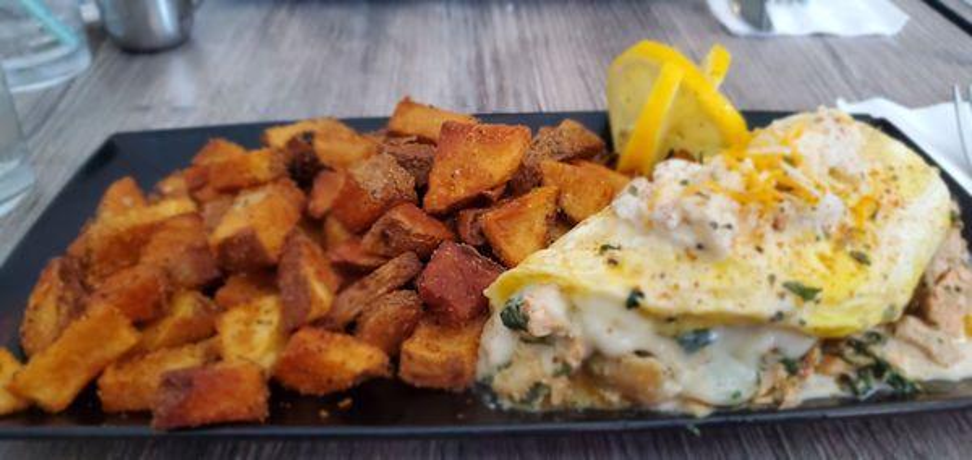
1. I'm trying to tell which is farther from the camera, the seafood omelet seen at x=721, y=274 or the lemon wedge.
The lemon wedge
2. Estimate how far from the lens the point at x=567, y=337 is.
37 centimeters
3. The fried potato cube seen at x=75, y=358 is how far from the camera?
38 centimeters
4. How far into the scene is the point at x=430, y=172, counting from the camera?
44 centimeters
